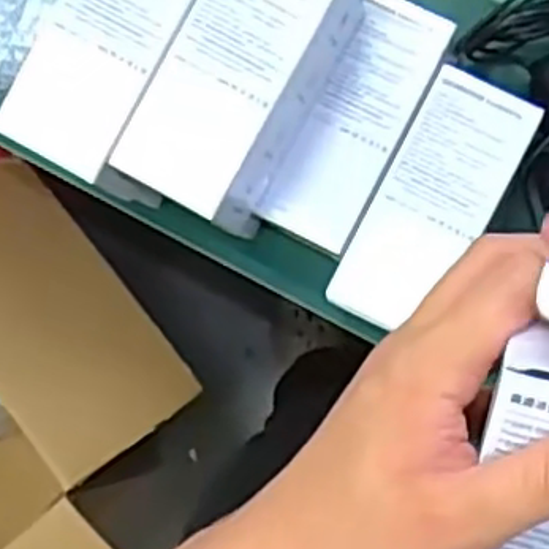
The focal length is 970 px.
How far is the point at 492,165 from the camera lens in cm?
60.3

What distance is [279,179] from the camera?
637mm

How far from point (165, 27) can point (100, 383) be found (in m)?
0.68

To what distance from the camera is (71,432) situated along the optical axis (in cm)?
117.0

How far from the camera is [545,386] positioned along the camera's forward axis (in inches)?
10.57

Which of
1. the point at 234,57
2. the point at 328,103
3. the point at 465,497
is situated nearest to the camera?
the point at 465,497

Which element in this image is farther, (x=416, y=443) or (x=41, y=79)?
(x=41, y=79)

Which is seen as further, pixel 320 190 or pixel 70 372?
pixel 70 372

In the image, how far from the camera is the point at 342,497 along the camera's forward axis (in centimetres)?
28.5

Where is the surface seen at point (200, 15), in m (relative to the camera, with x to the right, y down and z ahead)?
(-0.042, -0.148, 0.574)

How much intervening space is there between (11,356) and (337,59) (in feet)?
2.33

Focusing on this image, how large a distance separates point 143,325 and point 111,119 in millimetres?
646

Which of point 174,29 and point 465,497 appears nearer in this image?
point 465,497

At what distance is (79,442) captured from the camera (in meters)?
1.17

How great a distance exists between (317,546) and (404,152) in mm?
371

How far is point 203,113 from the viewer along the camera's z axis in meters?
0.57

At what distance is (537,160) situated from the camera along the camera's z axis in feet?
2.15

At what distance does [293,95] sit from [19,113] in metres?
0.16

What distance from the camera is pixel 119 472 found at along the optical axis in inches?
45.74

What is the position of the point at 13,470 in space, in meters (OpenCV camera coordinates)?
(-0.401, 0.303, 1.517)

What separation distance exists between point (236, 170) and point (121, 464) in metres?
0.67

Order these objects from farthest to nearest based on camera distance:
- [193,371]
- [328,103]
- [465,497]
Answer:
[193,371] > [328,103] > [465,497]

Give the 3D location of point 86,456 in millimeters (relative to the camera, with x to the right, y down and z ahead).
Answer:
(-222, 216, 1161)
